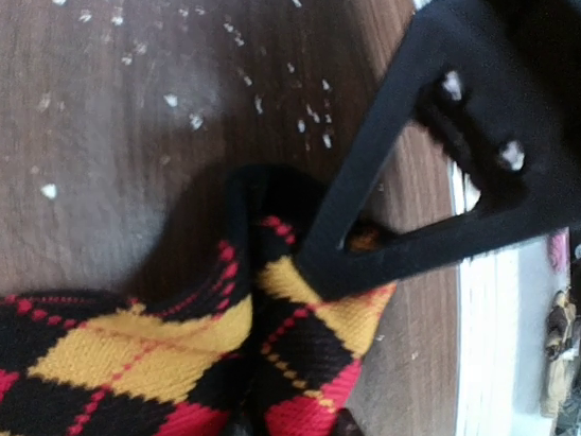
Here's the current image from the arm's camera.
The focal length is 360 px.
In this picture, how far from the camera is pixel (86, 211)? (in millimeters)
I'd say 77 mm.
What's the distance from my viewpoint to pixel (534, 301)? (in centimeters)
Approximately 33.8 cm.
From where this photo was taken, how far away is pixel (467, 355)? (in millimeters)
Approximately 206 mm.
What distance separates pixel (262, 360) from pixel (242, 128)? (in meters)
~0.068 m
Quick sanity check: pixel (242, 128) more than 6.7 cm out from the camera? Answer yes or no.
yes
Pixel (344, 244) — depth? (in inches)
Its depth is about 3.6 in.
